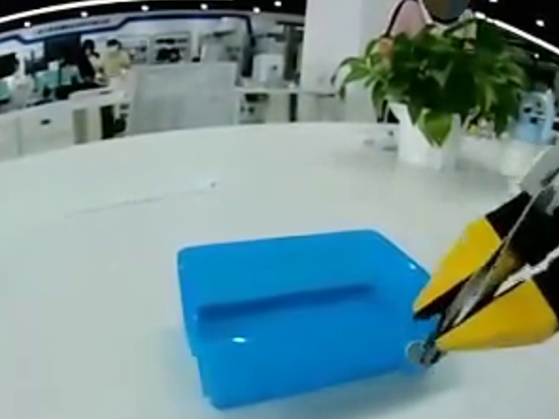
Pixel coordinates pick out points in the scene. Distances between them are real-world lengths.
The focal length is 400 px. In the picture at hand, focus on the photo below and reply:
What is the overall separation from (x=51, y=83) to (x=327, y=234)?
5396 millimetres

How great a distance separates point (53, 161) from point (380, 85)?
0.744 metres

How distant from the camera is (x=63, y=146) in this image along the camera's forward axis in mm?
2317

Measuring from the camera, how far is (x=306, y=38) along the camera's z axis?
3525 millimetres

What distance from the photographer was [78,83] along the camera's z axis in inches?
178.14

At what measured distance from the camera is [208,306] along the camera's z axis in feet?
1.023

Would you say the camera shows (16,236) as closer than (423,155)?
Yes

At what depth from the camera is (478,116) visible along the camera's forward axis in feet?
2.235

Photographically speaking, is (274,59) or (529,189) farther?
(274,59)

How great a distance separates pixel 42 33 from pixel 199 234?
557.0cm

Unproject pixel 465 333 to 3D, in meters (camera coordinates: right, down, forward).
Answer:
(0.071, 0.046, 0.135)

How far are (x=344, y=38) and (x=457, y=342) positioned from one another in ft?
10.722

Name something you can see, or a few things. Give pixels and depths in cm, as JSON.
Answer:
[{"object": "potted plant", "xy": [444, 83], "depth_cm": 65.1}, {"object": "container", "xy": [284, 310], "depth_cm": 31.3}]

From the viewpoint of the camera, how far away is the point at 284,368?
0.215 m

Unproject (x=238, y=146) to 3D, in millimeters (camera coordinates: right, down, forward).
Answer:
(-94, -146, 906)

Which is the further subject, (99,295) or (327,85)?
(327,85)

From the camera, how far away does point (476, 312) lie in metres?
0.135

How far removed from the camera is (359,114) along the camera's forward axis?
283.0 cm
